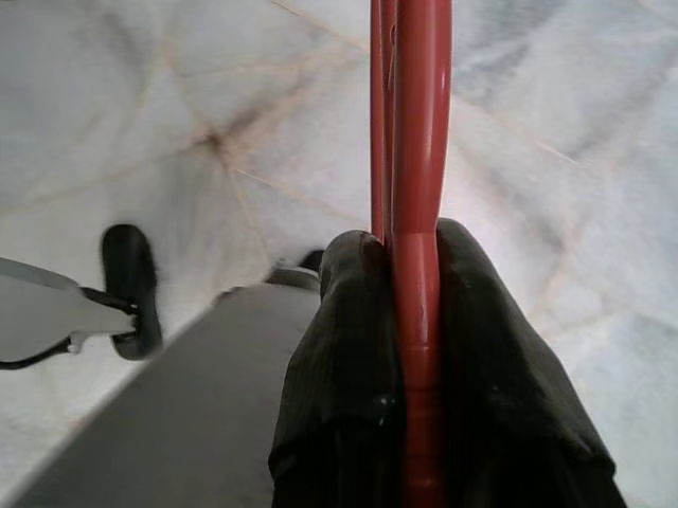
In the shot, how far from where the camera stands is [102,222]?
23.67 inches

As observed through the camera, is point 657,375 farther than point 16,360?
Yes

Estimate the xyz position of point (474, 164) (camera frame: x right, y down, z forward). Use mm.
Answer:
(202, -125, 623)

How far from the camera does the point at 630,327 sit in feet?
2.154

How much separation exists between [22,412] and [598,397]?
87.3 cm

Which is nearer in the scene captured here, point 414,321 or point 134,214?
point 414,321

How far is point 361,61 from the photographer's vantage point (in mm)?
602

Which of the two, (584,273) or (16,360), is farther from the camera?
(584,273)

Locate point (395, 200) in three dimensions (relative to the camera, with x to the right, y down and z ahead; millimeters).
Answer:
(10, -8, 69)

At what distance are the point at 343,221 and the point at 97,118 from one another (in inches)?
14.70

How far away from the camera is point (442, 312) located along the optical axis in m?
0.068

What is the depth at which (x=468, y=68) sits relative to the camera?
2.006 feet

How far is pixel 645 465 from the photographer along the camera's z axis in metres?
0.680

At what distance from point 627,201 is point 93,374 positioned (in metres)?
0.840

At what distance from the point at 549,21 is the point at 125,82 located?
61.3cm

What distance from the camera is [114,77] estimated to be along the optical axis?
0.587 m

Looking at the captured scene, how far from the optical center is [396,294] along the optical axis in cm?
6.9
